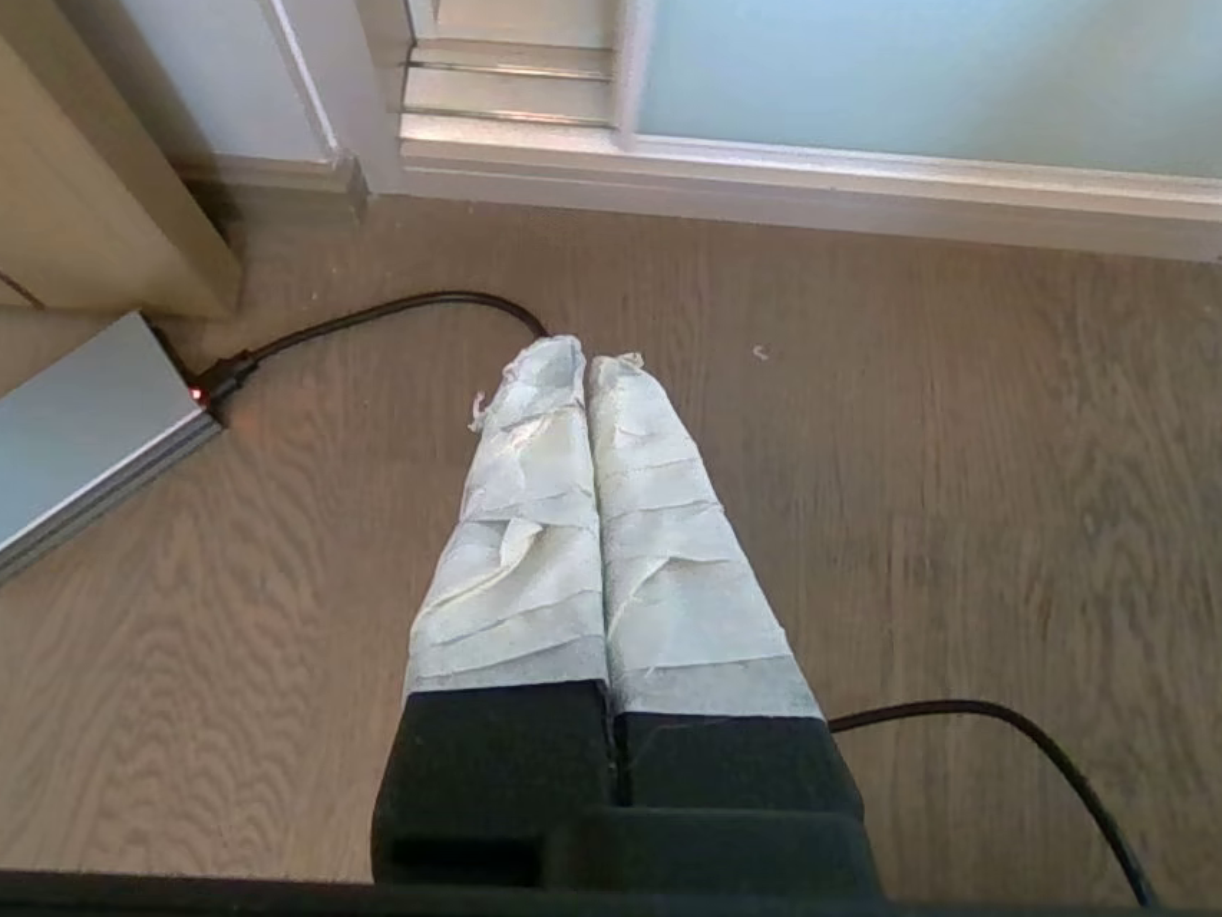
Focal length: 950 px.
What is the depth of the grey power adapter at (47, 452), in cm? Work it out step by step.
Actual size ≈ 11.0 cm
Edge pixels: (8, 394), (92, 520)
Size in pixels = √((92 − 8)² + (520 − 394)²) = 151 px
Distance from the camera = focal length × actual size / size in pixels = 950 × 11.0 / 151 = 69.2 cm
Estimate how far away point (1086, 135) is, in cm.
62.2
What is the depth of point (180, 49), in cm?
58.8
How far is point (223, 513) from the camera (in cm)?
70.0
